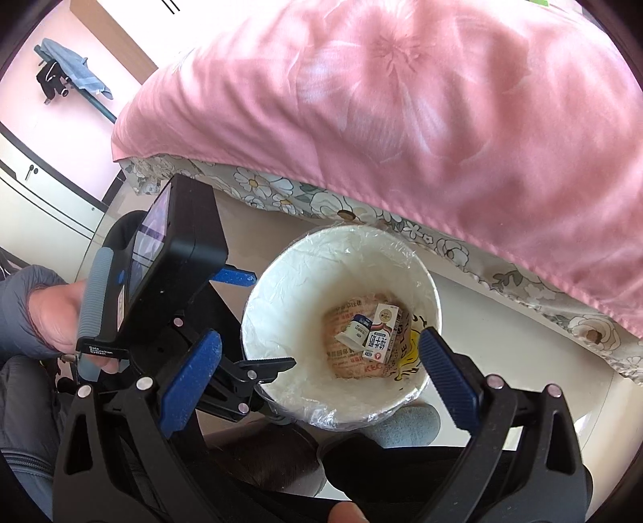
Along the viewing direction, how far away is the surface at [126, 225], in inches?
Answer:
11.8 inches
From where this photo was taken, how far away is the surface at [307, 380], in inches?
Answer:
13.9 inches
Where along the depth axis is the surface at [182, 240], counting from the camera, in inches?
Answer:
3.6 inches
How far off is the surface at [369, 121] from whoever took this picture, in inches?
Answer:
5.2 inches
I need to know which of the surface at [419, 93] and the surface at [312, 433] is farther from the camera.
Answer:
The surface at [312, 433]
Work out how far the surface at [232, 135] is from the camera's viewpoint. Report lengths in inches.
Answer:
8.5 inches
